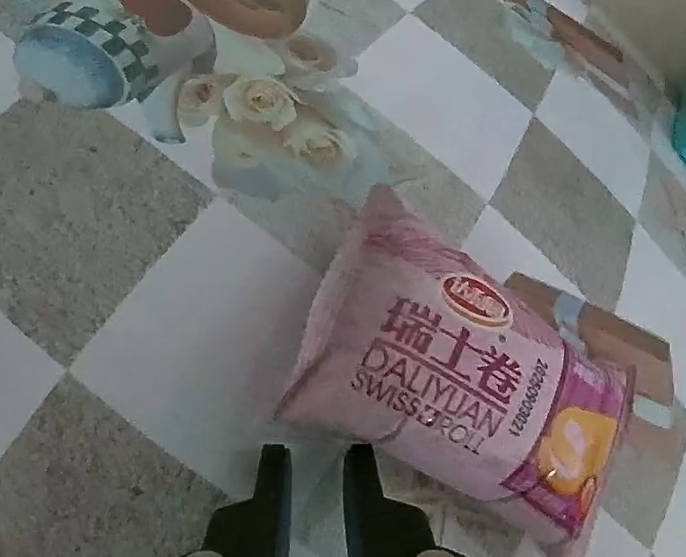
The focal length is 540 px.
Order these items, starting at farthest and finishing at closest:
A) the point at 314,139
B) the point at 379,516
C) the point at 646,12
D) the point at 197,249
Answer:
the point at 646,12 → the point at 314,139 → the point at 197,249 → the point at 379,516

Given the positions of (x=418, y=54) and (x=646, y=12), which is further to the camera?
(x=646, y=12)

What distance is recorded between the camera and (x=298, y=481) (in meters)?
0.127

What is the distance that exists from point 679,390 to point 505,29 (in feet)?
0.585

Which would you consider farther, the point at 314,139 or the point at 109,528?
the point at 314,139

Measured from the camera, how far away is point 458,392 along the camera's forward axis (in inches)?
4.34

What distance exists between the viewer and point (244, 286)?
0.452 feet

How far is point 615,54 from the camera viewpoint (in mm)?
267

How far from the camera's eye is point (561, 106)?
222 millimetres

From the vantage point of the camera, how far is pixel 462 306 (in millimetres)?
114

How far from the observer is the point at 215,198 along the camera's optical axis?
14.3 centimetres

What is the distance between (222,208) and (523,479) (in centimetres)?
10.3

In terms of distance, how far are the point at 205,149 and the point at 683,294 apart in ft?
0.698

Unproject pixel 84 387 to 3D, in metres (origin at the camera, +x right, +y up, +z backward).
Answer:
(-0.060, -0.025, -0.114)

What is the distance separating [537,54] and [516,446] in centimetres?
19.2

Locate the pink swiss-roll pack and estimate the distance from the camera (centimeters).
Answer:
(458, 391), 11.0 centimeters

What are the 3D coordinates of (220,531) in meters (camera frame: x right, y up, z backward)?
(-0.020, -0.042, -0.081)

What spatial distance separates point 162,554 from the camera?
10.8 cm
